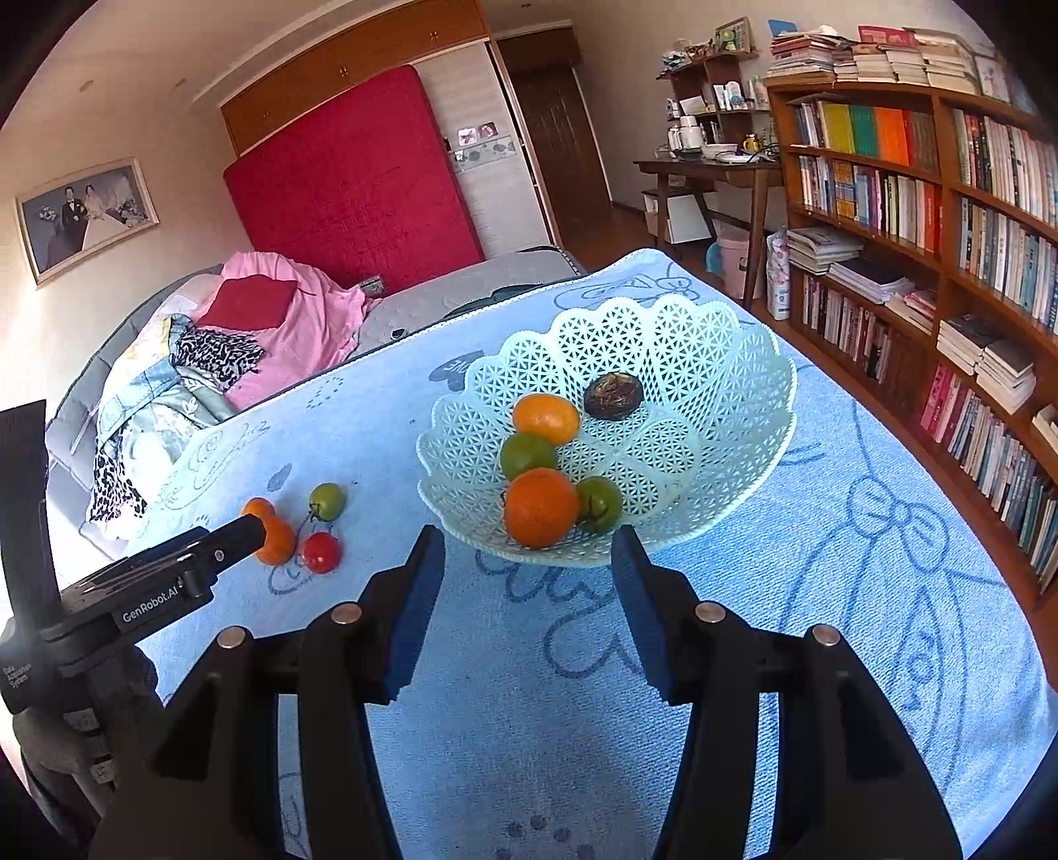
If I'm looking through this camera, how far away is the pale lattice basket at (711, 431)?
Answer:
9 in.
please estimate depth for the orange fruit at (541, 506)
Answer:
7 in.
How far from the camera would you say the dark brown wrinkled fruit at (615, 395) is?
Answer:
10 in.
Verify: width of the dark brown wrinkled fruit at (615, 395) > 3 in? (yes/no)
Answer:
No.
